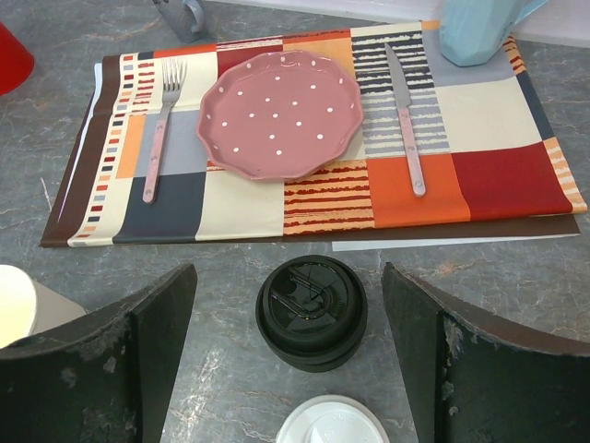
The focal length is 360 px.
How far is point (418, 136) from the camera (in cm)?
40.4
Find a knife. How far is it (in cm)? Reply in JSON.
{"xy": [398, 78], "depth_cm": 44.4}
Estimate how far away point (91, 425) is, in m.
0.073
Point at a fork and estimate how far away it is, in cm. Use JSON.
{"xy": [172, 69], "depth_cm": 50.1}
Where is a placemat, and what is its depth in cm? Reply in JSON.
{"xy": [494, 165], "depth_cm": 37.5}
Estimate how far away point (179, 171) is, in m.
0.427
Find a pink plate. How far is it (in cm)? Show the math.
Location: (281, 114)
Endpoints: (199, 115), (362, 115)
Apparent span = 362 - 199 = 163 px
Actual span ≈ 19.4 cm
Depth = focal length · actual span / apparent span = 360 · 19.4 / 163 = 42.8 cm
